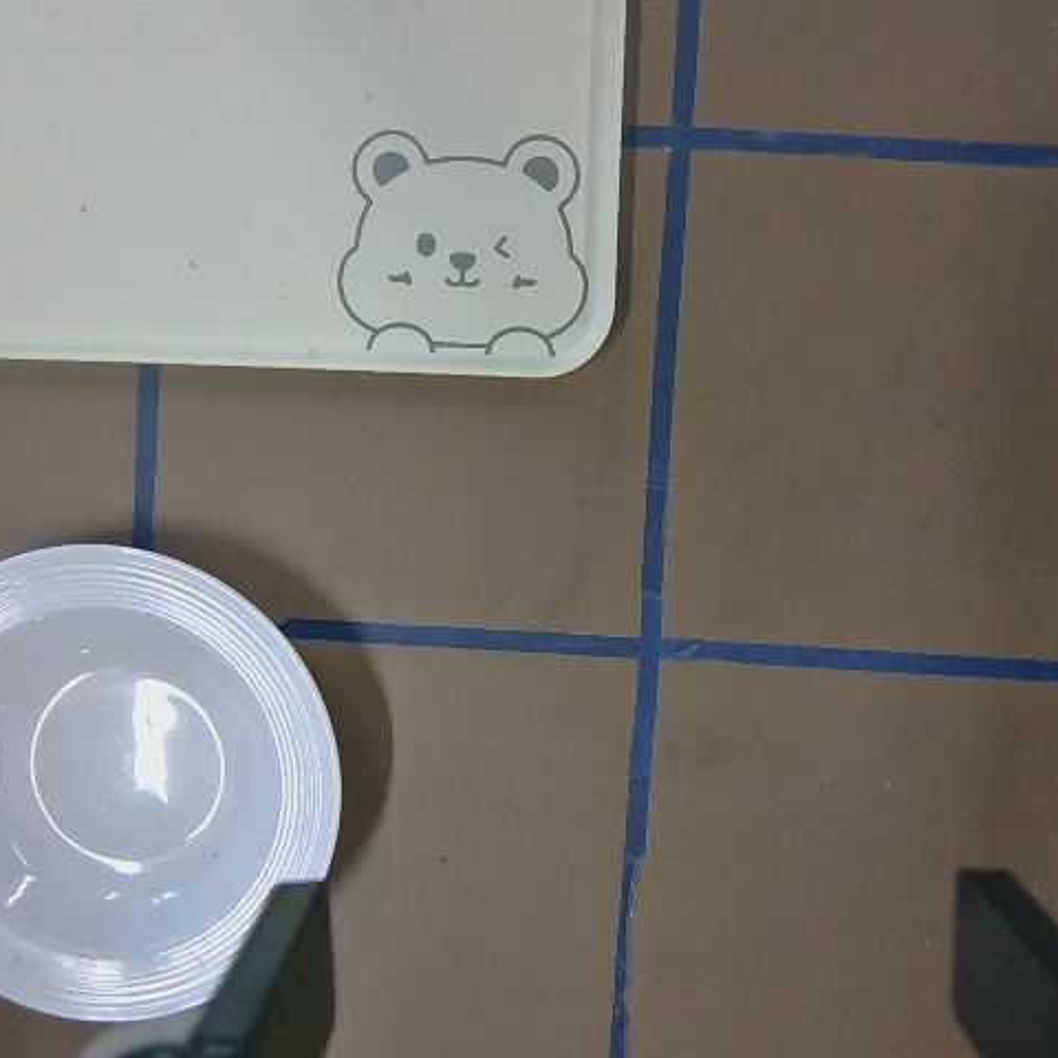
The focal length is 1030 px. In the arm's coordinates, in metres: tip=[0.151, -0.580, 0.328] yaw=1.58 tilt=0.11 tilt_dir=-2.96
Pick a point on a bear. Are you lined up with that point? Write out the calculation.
Bear: pixel (459, 263)
Spot straight below the gripper: (601, 647)
Error right in the picture ≈ -0.062 m
Error up in the picture ≈ 0.182 m
Picture right, in the arm's axes = (cos(yaw), sin(yaw)) = (cos(1.58), sin(1.58)) = (-0.009, 1.000)
Picture up, in the arm's axes = (-sin(yaw), cos(yaw)) = (-1.000, -0.009)
Move = error right · picture right + error up · picture up = -0.062 · (-0.009, 1.000) + 0.182 · (-1.000, -0.009) = (-0.181, -0.064) m
New position = tip + move = (0.151, -0.580) + (-0.181, -0.064) = (-0.030, -0.644) m
Length of the move = √((-0.181)² + (-0.064)²) = 0.192 m
Lined up (within 0.02 m)? 0.192 ≥ 0.02, so no
